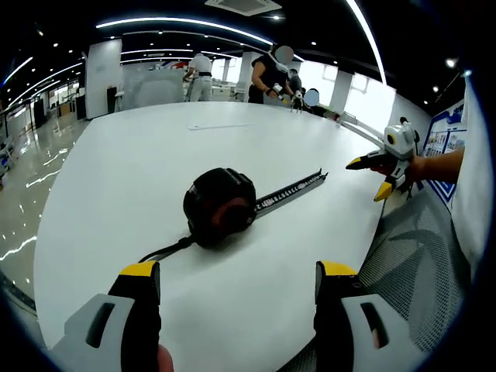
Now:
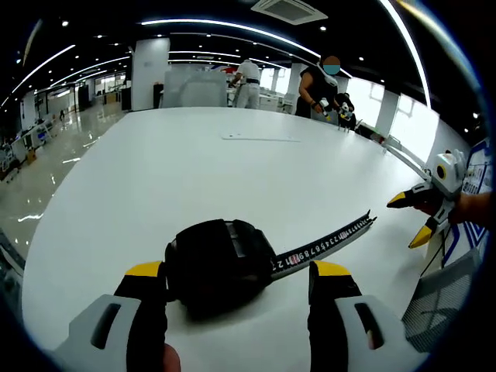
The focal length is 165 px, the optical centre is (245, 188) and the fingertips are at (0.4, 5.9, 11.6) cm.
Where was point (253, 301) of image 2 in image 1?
[243, 234]
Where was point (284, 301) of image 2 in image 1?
[267, 236]
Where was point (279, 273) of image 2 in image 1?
[259, 214]
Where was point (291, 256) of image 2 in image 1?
[264, 200]
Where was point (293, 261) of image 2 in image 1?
[267, 204]
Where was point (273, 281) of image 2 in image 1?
[255, 220]
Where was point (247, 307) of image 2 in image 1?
[241, 240]
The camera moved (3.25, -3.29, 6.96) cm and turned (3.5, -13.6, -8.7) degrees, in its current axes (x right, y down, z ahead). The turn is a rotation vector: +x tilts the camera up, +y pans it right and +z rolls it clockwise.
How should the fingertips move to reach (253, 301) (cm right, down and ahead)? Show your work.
In image 1: (243, 234)
Lens distortion: too large to triangulate
Depth ≈ 13.5 cm
Right of the camera ≈ 0.8 cm
Down from the camera ≈ 11.3 cm
Offset = (right, down, depth) − fingertips = (0.8, 11.3, 13.5) − (0.4, 5.9, 11.6) = (0.4, 5.4, 1.9) cm
Between the fingers? no
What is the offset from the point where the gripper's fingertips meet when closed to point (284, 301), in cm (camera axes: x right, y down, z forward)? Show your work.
In image 1: (267, 236)
Lens distortion: too large to triangulate
Depth ≈ 13.8 cm
Right of the camera ≈ 4.1 cm
Down from the camera ≈ 11.9 cm
Offset = (right, down, depth) − fingertips = (4.1, 11.9, 13.8) − (0.4, 5.9, 11.6) = (3.7, 6.0, 2.2) cm
Between the fingers? no
